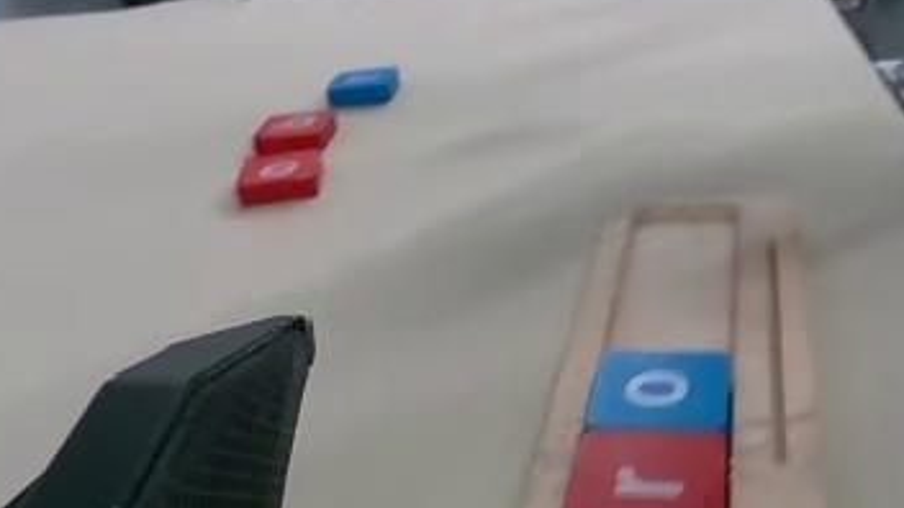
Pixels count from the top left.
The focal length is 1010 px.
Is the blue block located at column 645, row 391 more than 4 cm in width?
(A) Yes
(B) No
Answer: B
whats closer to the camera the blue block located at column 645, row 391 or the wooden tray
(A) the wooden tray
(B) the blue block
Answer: B
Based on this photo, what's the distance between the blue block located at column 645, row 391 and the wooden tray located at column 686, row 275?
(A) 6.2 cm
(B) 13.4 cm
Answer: A
